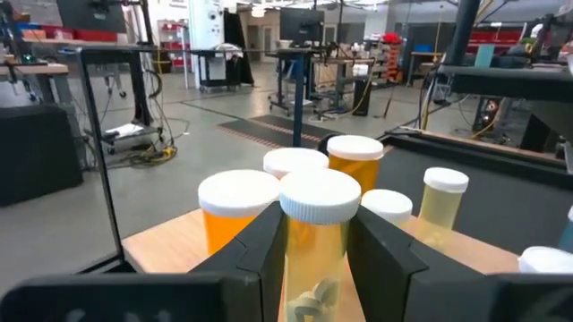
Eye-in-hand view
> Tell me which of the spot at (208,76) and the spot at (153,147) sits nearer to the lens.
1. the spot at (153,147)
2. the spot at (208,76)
1
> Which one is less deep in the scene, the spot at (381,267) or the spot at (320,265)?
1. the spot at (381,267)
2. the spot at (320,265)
1
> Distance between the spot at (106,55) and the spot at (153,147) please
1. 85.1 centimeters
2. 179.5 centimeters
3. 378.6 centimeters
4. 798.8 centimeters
1
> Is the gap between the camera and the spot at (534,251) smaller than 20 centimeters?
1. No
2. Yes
2
